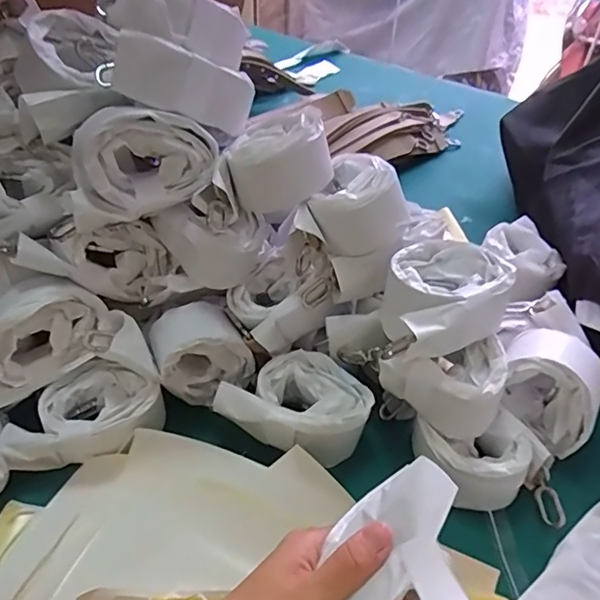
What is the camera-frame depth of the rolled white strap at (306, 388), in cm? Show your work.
Edge pixels: (220, 382), (360, 438)
Physical span parallel to the image plane ~ 12.1 cm
Span in the image = sqrt((360 - 220)**2 + (438 - 382)**2) = 151 px
Focal length ~ 520 px
Depth = focal length * physical span / span in the image = 520 * 12.1 / 151 = 41.7 cm
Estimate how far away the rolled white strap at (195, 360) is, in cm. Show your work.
Edge pixels: (163, 313), (211, 405)
Physical span parallel to the image plane ~ 8.7 cm
Span in the image = sqrt((211 - 163)**2 + (405 - 313)**2) = 104 px
Depth = focal length * physical span / span in the image = 520 * 8.7 / 104 = 43.5 cm
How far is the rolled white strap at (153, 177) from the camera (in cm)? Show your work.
Edge pixels: (71, 154), (218, 154)
Physical span parallel to the image plane ~ 10.8 cm
Span in the image = 218 - 71 = 147 px
Depth = focal length * physical span / span in the image = 520 * 10.8 / 147 = 38.2 cm
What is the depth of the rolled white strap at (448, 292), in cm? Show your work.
Edge pixels: (383, 301), (509, 301)
Physical span parallel to the image plane ~ 9.5 cm
Span in the image = 509 - 383 = 126 px
Depth = focal length * physical span / span in the image = 520 * 9.5 / 126 = 39.2 cm
